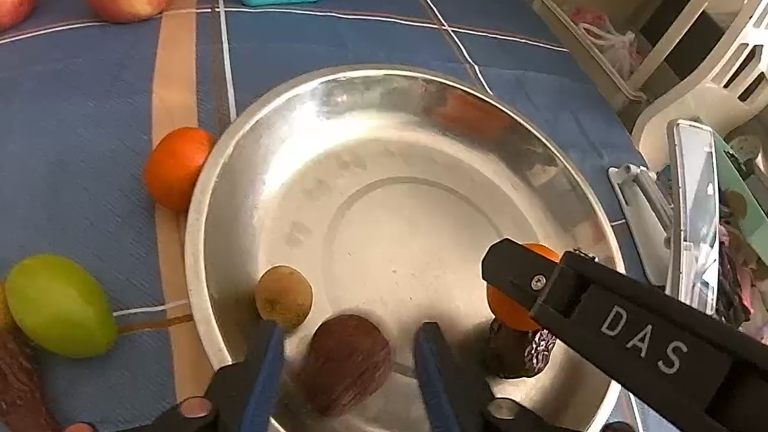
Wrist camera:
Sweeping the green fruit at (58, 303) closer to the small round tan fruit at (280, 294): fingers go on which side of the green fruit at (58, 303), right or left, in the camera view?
left
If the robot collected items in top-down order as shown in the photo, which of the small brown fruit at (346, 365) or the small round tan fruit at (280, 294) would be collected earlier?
the small round tan fruit
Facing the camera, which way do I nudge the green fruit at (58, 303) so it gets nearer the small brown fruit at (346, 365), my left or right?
left
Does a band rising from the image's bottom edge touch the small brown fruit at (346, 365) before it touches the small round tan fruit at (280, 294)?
yes
